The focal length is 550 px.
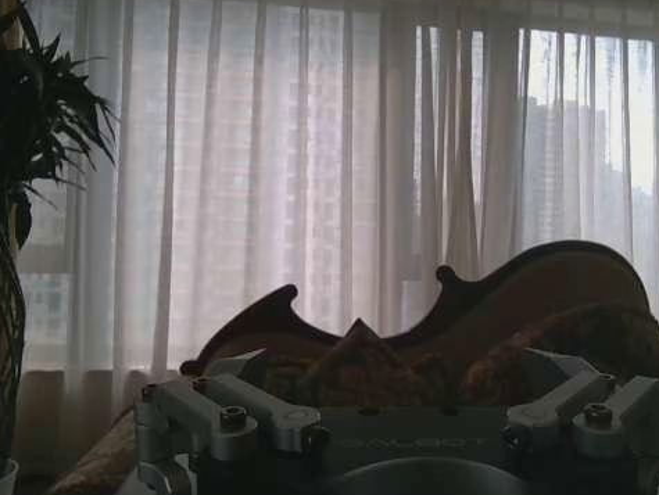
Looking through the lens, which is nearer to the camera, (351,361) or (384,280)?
(351,361)

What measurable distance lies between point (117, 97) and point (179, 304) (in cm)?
93.7

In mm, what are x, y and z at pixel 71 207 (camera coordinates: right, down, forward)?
(-1103, -175, 2400)

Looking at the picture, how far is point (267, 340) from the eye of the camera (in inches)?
71.16

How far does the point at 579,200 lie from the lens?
2.59 metres

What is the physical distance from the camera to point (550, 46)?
2590mm

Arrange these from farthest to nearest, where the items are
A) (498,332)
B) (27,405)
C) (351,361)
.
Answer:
1. (27,405)
2. (498,332)
3. (351,361)

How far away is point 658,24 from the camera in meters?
2.63

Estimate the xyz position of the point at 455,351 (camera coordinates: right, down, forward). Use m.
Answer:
(0.425, 0.349, 1.821)

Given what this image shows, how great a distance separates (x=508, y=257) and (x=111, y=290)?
178.8 cm

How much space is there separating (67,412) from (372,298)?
138.5 centimetres

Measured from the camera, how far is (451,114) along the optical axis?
252.8 centimetres

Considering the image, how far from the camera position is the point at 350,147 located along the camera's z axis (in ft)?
8.15

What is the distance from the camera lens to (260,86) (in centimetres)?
245.3

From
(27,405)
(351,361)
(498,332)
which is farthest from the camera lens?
(27,405)

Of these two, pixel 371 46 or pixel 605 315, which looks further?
pixel 371 46

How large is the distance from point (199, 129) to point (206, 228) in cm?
43.6

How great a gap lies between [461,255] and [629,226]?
88.8cm

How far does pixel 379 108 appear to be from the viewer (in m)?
2.50

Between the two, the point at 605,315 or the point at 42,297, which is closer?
the point at 605,315

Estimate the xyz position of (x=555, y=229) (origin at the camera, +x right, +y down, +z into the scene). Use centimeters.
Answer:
(109.8, -8.9, 257.5)

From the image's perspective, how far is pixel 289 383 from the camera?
61.48 inches

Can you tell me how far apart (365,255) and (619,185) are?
4.362 feet
